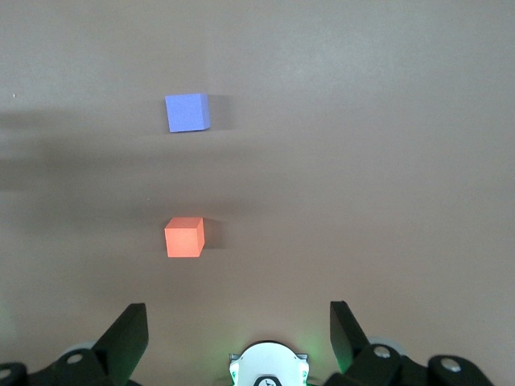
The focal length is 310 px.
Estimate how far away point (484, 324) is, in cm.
68.4
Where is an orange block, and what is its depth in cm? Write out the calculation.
Position in the image: (183, 231)
Edges: (184, 217), (184, 256)
Size in the image = 256 - 217 = 39 px
Actual size ≈ 7.8 cm
Distance = focal length * actual size / size in the image = 310 * 7.8 / 39 = 62.0 cm
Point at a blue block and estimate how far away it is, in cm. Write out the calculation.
Position in the image: (188, 108)
Edges: (186, 94), (189, 130)
Size in the image = sqrt((189 - 186)^2 + (130 - 94)^2) = 36 px
Actual size ≈ 5.9 cm
Distance = focal length * actual size / size in the image = 310 * 5.9 / 36 = 50.8 cm
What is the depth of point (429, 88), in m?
0.548
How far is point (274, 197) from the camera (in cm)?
62.0
